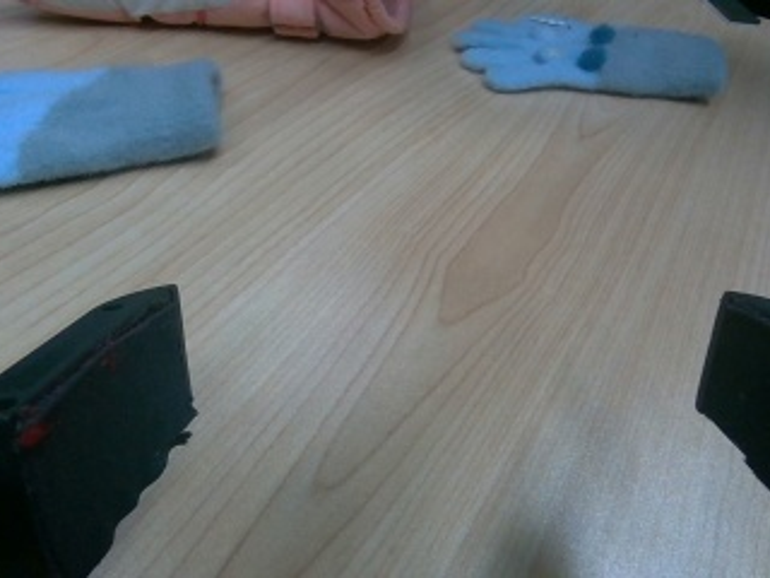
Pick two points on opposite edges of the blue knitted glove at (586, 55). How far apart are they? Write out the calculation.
Physical span ≈ 13.2 cm
Edges: (458, 50), (724, 61)
Span in the image = sqrt((724 - 458)^2 + (61 - 50)^2) = 266 px
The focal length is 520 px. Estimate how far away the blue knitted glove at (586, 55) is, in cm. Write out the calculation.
Depth = focal length * physical span / span in the image = 520 * 13.2 / 266 = 25.8 cm
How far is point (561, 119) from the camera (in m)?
0.239
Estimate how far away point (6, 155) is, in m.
0.171
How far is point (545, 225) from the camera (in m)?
0.186
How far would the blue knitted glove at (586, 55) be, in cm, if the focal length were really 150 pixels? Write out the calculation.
Depth = focal length * physical span / span in the image = 150 * 13.2 / 266 = 7.4 cm
